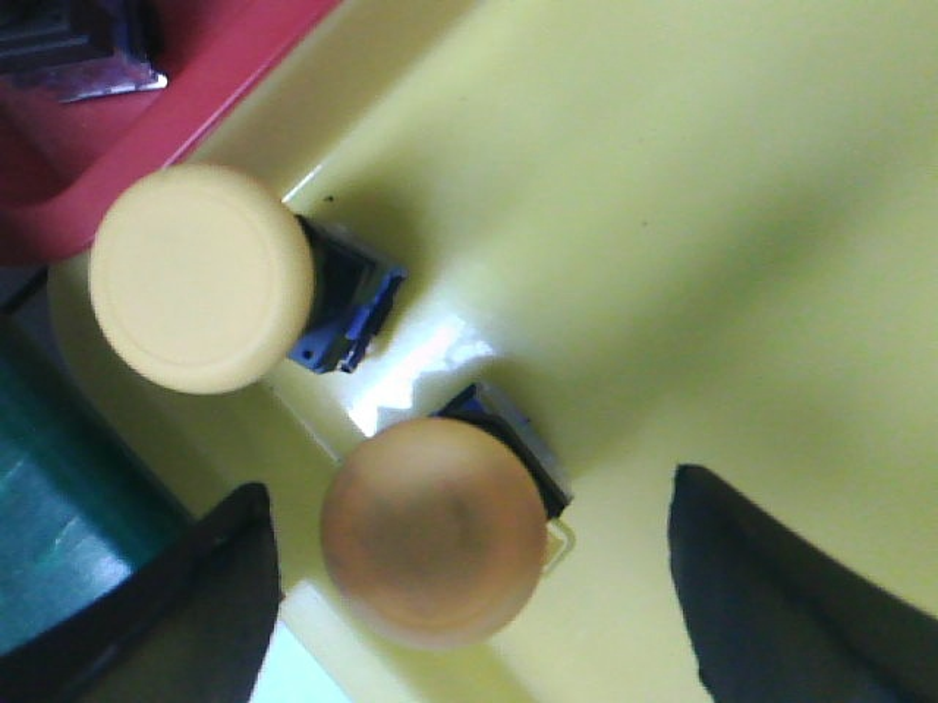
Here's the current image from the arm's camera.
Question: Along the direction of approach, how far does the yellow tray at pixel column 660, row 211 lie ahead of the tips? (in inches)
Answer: 3.3

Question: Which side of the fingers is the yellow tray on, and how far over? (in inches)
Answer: right 1.9

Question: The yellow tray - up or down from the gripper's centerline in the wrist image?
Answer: up

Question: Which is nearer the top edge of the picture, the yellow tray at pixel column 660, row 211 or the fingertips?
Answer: the yellow tray at pixel column 660, row 211

